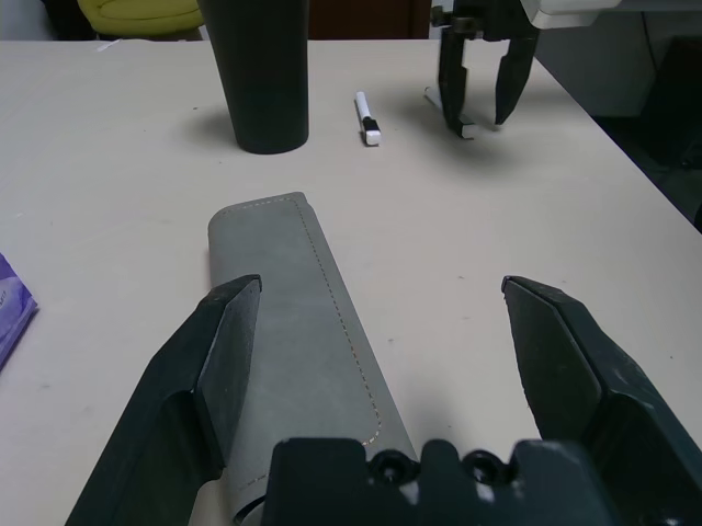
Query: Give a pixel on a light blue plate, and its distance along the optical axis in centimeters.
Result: This image doesn't seem to have a light blue plate in it.
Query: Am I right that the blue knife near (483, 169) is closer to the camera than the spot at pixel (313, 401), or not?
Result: I'd need a view that shows the blue knife, and this one doesn't.
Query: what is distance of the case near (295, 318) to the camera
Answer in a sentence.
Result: In camera coordinates, the case near (295, 318) has a depth of 16.9 centimeters.
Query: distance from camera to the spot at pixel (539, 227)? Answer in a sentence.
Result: By my estimate, the spot at pixel (539, 227) is 25.9 centimeters from the camera.
